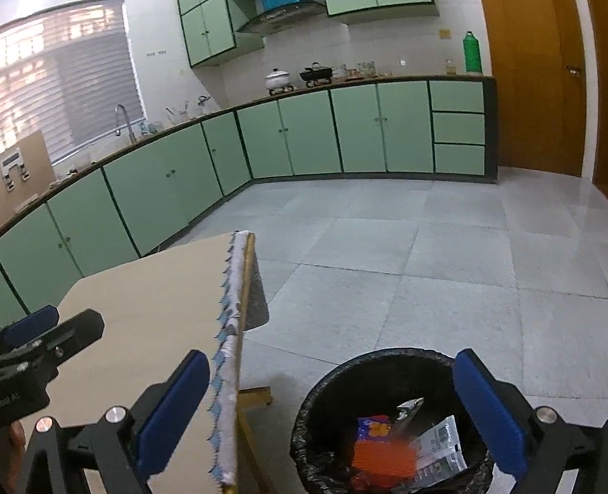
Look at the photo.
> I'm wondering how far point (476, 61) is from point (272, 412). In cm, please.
~220.2 cm
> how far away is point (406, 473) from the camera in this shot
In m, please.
~0.408 m
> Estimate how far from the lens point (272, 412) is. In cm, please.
~74.1 cm
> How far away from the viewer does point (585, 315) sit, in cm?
~66.2 cm
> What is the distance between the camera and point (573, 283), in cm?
~79.7 cm
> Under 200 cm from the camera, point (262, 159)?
no
